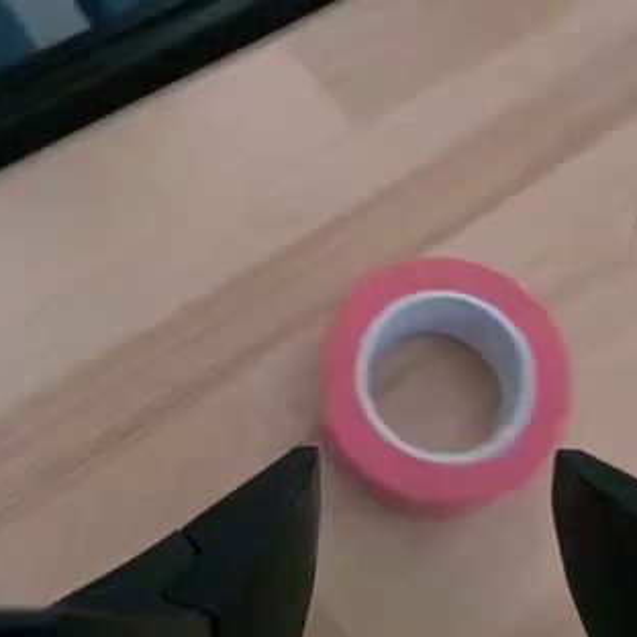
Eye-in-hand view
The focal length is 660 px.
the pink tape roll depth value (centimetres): 15.7
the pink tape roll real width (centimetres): 5.7
